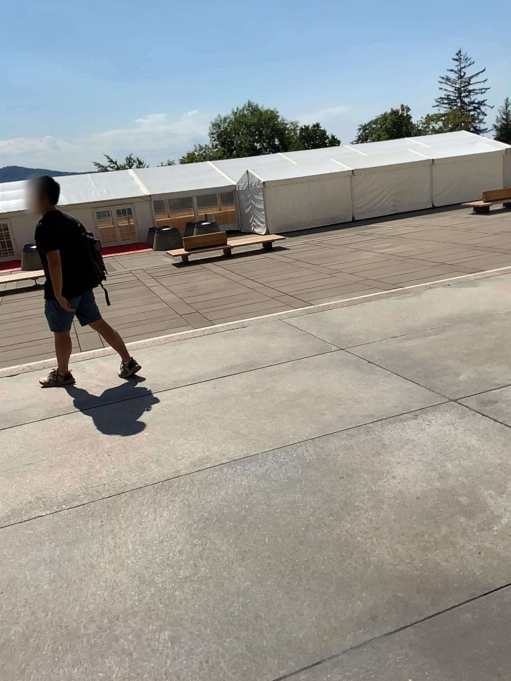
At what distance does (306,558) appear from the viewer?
2.18 meters

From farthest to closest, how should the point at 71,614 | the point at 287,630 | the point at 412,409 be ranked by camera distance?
the point at 412,409 > the point at 71,614 > the point at 287,630

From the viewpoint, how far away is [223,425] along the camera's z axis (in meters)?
3.54

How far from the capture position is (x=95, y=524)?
2617 mm

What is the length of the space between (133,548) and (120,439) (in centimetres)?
124

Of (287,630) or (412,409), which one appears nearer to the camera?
(287,630)

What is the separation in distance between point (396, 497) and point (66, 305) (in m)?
3.03

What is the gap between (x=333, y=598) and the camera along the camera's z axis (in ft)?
6.43

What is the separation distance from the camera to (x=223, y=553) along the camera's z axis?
228cm

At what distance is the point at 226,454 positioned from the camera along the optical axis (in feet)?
10.3

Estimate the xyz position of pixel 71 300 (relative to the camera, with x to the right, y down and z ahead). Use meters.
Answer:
(-1.45, -0.26, 4.49)

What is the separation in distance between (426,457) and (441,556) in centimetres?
77

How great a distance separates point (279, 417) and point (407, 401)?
803 millimetres

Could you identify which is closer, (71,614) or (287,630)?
(287,630)

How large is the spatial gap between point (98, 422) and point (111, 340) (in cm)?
99

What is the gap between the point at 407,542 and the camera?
7.23 feet

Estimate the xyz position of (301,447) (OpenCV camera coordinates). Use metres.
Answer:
(0.26, 0.63, 3.12)

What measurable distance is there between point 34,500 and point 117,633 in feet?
3.82

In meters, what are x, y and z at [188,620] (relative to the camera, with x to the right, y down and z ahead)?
(-0.23, 0.99, 1.95)

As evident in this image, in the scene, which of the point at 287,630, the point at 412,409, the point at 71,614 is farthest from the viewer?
the point at 412,409

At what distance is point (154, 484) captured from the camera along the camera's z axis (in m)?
2.91

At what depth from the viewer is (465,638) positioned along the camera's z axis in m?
1.75
